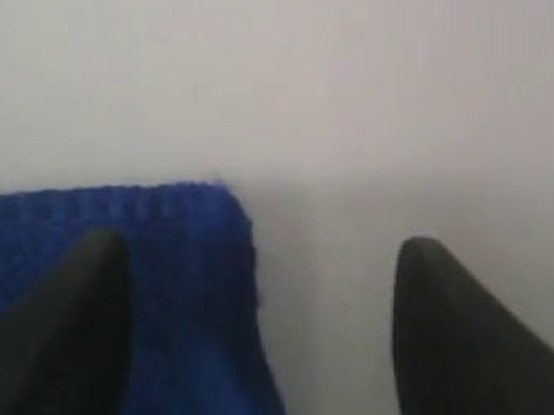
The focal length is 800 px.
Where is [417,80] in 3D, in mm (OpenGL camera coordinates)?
(30, 27, -170)

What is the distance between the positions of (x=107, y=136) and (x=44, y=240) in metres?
0.024

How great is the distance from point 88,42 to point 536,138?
96 mm

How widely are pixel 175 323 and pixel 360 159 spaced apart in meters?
0.050

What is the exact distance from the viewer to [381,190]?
0.163m

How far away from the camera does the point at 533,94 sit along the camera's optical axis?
0.565 ft

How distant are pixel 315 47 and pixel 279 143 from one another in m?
0.023

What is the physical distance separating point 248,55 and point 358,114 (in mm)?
26

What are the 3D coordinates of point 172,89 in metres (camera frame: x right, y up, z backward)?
(-0.021, 0.024, -0.161)

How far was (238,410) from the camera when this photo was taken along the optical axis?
0.146m

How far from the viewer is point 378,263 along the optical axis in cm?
16.1

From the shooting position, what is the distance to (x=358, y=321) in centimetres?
15.9

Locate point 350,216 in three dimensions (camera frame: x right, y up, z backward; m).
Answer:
(0.015, -0.002, -0.161)

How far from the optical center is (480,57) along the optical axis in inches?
6.77

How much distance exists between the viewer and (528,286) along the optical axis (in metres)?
0.164

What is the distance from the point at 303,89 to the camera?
0.166 metres

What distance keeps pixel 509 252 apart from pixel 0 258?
0.098 m

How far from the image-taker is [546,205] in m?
0.167
